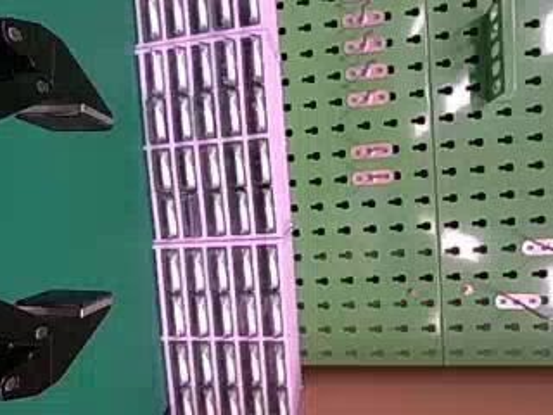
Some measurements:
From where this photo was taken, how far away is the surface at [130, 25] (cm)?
61.1cm

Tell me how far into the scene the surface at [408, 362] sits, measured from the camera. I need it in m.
0.731m

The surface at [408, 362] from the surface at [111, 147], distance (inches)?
26.2in

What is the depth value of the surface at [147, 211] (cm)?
62.5cm

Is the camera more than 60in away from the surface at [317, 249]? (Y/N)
N

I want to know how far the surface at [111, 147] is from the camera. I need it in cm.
54.6cm

